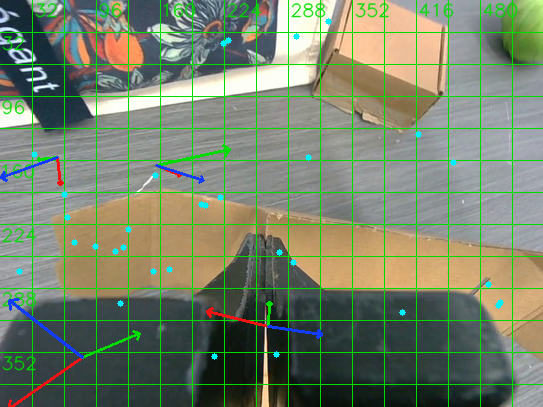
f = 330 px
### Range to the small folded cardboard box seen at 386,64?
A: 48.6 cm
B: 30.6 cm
B

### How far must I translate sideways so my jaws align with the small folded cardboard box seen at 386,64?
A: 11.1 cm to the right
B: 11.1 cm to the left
A

